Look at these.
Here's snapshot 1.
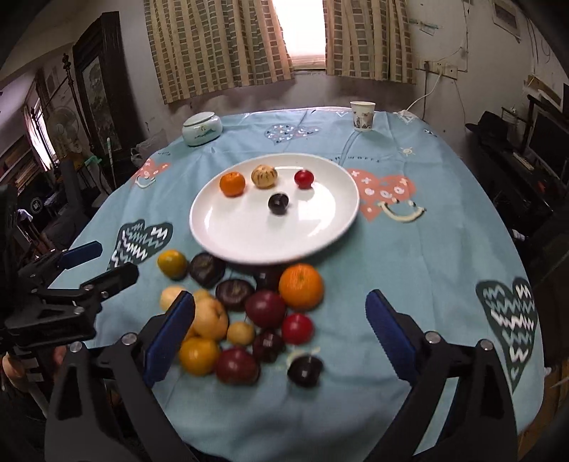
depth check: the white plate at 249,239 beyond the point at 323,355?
Yes
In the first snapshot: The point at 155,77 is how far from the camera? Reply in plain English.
The camera sees the point at 155,77 at a depth of 108.1 cm.
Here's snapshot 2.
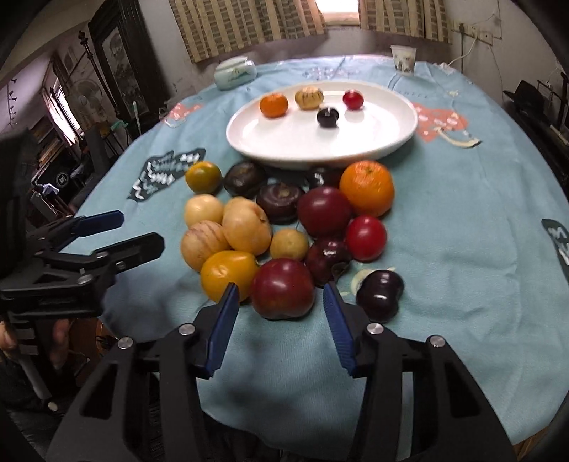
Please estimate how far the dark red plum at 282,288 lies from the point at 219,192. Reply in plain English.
The distance of the dark red plum at 282,288 from the point at 219,192 is about 15.5 cm.
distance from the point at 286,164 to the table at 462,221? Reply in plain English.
Between the point at 286,164 and the table at 462,221, the distance is 17.4 cm.
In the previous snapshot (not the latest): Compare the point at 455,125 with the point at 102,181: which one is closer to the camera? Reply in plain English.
Between the point at 455,125 and the point at 102,181, the one that comes first in depth is the point at 455,125.
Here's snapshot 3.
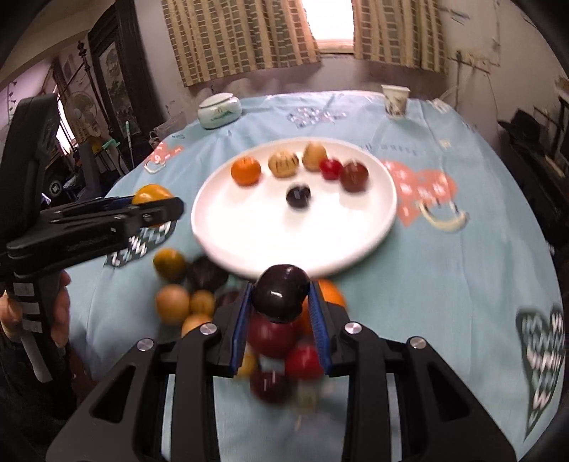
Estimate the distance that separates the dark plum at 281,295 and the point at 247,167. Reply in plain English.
The direct distance between the dark plum at 281,295 and the point at 247,167 works out to 24.0 cm.
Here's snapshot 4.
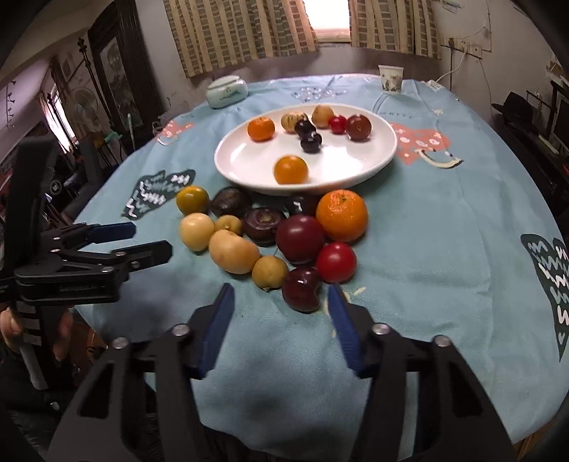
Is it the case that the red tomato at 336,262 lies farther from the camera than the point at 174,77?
No
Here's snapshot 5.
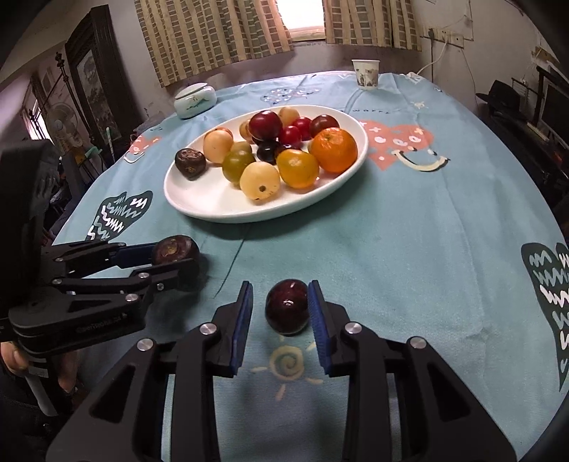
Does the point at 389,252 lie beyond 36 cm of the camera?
No
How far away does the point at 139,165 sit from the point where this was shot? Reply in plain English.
In camera coordinates, the point at 139,165 has a depth of 39.1 cm.
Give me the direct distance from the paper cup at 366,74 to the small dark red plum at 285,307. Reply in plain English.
The vector from the paper cup at 366,74 to the small dark red plum at 285,307 has a length of 56.1 cm.
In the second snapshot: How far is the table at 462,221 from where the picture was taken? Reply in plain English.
Relative to the camera, the table at 462,221 sits at a depth of 14.4 cm.
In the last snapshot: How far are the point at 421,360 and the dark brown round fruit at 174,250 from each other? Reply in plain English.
The direct distance between the point at 421,360 and the dark brown round fruit at 174,250 works out to 16.9 cm.
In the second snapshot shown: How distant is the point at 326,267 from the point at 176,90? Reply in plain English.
From the point at 176,90 to the point at 326,267 it is 189.6 cm.
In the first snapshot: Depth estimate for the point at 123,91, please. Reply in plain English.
The scene depth at the point at 123,91 is 106.5 cm.
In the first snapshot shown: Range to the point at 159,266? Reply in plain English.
The point at 159,266 lies at roughly 26.1 cm from the camera.
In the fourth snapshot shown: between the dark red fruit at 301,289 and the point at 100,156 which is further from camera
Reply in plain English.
Comparing the dark red fruit at 301,289 with the point at 100,156, the object at greater depth is the point at 100,156.
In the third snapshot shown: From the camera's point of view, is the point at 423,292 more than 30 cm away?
No
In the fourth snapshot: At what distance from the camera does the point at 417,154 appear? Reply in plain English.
From the lens, the point at 417,154 is about 25.9 cm away.
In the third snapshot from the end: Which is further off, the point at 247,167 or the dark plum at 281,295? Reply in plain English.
Of the point at 247,167 and the dark plum at 281,295, the one farther from the camera is the point at 247,167.
